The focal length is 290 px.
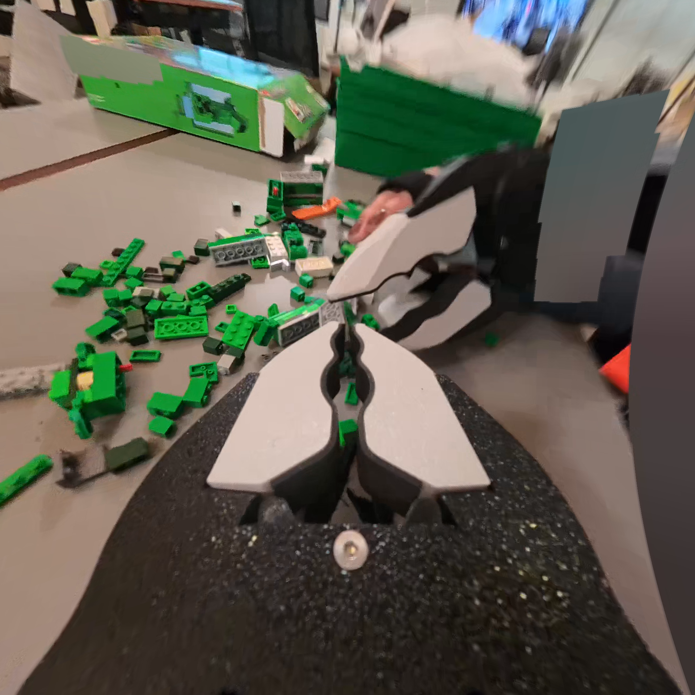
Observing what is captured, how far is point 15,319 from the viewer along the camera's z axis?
187mm

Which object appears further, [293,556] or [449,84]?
[449,84]

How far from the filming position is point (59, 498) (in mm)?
132

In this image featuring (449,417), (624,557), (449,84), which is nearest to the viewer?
(449,417)

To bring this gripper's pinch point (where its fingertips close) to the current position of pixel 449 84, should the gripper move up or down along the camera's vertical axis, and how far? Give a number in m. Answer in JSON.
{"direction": "up", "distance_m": 0.335}

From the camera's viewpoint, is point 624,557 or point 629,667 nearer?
point 629,667

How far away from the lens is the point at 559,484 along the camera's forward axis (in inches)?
7.37

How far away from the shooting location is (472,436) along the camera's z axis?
75mm

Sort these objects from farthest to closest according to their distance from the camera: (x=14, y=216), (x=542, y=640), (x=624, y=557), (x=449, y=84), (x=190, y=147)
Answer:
(x=190, y=147) > (x=449, y=84) > (x=14, y=216) > (x=624, y=557) > (x=542, y=640)

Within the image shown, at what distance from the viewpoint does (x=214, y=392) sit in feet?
0.596

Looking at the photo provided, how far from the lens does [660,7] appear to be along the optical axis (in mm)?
3797

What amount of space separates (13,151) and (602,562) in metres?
0.626

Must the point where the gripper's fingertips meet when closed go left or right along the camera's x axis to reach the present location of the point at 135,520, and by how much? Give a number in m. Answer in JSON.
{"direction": "left", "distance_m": 0.042}

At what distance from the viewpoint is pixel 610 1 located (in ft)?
12.641

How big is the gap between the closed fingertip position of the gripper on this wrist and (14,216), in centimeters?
32.4

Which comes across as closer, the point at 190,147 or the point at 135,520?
the point at 135,520

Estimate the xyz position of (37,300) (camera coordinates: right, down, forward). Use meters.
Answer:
(-0.213, -0.032, 0.200)

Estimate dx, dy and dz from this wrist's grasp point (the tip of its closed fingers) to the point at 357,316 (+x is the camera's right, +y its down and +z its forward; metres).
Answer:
(0.008, -0.017, 0.107)

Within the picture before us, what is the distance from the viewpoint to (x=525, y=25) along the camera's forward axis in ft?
12.214

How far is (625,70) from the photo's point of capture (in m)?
4.203

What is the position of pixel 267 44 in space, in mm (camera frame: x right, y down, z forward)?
(-465, -1765, 1700)

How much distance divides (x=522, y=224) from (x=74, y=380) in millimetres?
259

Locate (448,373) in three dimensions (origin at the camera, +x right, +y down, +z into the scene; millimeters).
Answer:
(80, 21, 230)

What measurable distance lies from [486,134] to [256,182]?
12.75 inches

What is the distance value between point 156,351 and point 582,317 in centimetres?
38.4

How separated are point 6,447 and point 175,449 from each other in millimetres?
144
